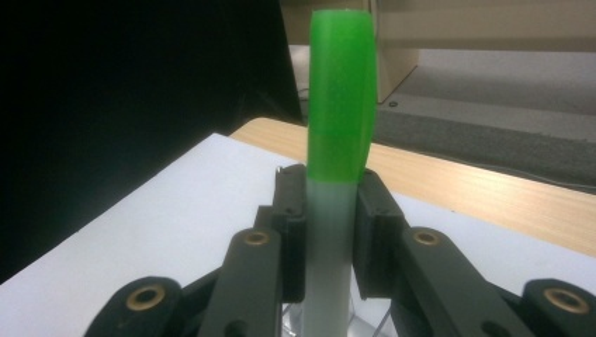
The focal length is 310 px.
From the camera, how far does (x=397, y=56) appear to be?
1.798 metres

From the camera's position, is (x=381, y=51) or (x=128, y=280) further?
(x=381, y=51)

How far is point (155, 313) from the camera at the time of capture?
5.2 cm

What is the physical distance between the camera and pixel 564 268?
0.791 ft

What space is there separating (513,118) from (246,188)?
1.578m

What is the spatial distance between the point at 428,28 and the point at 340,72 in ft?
5.133

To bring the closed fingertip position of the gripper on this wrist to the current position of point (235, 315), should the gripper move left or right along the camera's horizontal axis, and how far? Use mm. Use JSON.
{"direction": "left", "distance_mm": 19}

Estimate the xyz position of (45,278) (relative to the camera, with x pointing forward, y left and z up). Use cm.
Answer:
(35.0, 29.1, -12.8)

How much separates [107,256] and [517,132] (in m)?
1.636

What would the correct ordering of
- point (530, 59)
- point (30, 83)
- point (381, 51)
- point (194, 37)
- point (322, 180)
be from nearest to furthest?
1. point (322, 180)
2. point (30, 83)
3. point (194, 37)
4. point (381, 51)
5. point (530, 59)

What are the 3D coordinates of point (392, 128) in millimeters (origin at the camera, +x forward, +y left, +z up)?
(1627, -508, 213)

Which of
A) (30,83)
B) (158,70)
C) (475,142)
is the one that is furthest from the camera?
(475,142)

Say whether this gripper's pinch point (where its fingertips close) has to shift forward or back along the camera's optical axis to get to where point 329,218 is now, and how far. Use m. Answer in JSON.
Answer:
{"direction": "back", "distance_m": 0.030}

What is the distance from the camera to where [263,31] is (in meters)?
1.142

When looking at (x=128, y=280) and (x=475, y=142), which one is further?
(x=475, y=142)

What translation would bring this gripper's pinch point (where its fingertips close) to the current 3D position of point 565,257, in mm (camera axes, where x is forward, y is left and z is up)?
(135, -210, -66)

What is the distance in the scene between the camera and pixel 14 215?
0.595 meters

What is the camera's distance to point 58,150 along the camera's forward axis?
635 millimetres

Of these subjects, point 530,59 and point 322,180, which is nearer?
point 322,180

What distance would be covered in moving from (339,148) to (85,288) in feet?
1.225

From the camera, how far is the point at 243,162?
44.7cm

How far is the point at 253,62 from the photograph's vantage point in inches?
48.29

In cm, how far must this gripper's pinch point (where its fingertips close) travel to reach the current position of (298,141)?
38.4

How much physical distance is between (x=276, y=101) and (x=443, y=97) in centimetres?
101.1

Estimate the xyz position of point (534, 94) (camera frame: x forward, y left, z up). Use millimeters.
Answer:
(1585, -1242, 386)

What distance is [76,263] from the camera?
1.180ft

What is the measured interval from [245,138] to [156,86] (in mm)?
437
